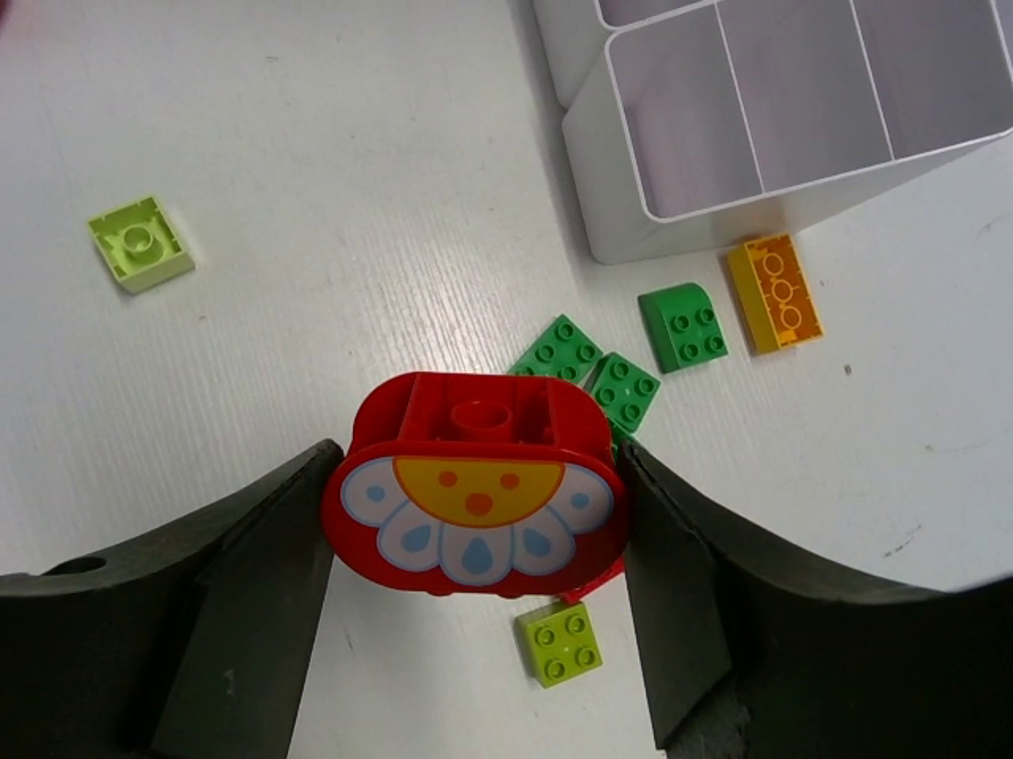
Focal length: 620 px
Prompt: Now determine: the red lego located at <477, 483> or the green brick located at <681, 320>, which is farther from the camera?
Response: The green brick.

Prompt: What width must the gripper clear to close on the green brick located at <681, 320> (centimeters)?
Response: Approximately 3.8 cm.

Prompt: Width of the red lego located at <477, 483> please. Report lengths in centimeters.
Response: Approximately 5.8 cm.

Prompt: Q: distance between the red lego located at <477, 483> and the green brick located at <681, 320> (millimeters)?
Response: Approximately 247 mm.

